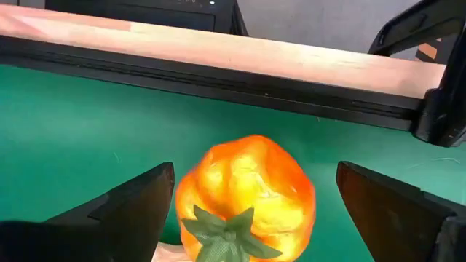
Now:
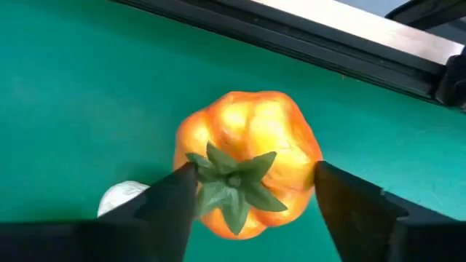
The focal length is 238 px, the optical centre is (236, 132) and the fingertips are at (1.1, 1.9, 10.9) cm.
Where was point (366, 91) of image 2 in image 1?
[347, 130]
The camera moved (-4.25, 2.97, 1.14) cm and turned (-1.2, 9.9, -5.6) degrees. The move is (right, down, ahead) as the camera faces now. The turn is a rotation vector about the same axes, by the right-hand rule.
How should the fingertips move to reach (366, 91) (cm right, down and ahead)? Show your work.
Same point in image 1: (347, 130)
Lens distortion: small
Corrected for the turn = (347, 130) rotated by (1.2, -9.9, 5.6) degrees = (300, 134)
Shift in x = 300 - 366 = -66 px
Pixels from centre = 300 - 236 = 64 px
Depth = (focal length * move right - pixels from centre * move ahead) / shift = (238 * (-4.25) - 64 * 1.14) / (-66) = (-1011.5 - 72.96) / (-66) = -1084.46 / (-66) = 16.4 cm
Right of the camera ~ 9.1 cm
Down from the camera ~ -2.9 cm
Offset = (right, down, depth) - fingertips = (9.1, -2.9, 16.4) - (1.1, 1.9, 10.9) = (8.0, -4.8, 5.5) cm
Between the fingers? no
